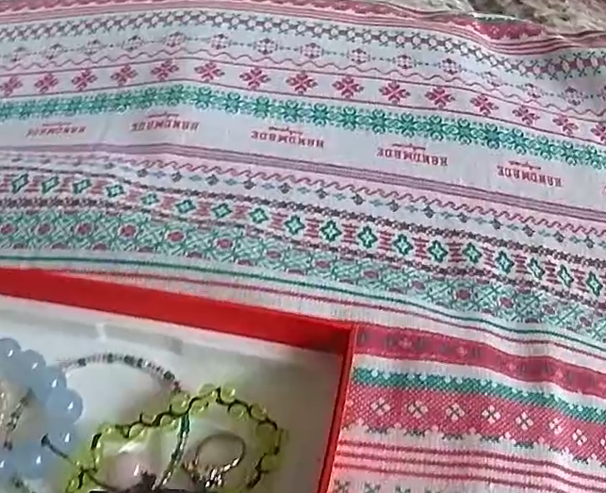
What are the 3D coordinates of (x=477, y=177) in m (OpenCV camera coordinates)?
(0.102, -0.042, 0.327)

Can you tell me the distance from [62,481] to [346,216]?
19.4cm

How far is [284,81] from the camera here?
36.1cm

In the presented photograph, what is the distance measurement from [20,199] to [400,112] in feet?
0.742

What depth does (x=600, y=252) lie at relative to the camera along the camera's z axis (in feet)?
0.982

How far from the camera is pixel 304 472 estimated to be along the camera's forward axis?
0.159m

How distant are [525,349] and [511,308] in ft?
0.080

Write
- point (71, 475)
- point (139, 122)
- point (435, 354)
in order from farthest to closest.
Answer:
1. point (139, 122)
2. point (435, 354)
3. point (71, 475)

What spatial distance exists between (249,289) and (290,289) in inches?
0.69

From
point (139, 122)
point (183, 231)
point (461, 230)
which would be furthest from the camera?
point (139, 122)

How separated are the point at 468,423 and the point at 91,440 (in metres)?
0.139

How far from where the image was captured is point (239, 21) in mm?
391

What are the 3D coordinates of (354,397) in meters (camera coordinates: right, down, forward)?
(0.022, 0.058, 0.223)

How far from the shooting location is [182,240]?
0.259 meters

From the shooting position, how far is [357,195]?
313 millimetres

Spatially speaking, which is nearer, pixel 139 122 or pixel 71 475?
pixel 71 475

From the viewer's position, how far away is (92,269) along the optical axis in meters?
0.249

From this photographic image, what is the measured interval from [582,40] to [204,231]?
0.331 m

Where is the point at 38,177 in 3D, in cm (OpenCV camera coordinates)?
(-13.8, -4.1, 28.7)

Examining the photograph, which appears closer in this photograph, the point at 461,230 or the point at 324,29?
the point at 461,230

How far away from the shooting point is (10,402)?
17.2 centimetres

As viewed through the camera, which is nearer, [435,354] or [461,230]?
[435,354]

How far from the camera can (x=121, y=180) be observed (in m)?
0.297
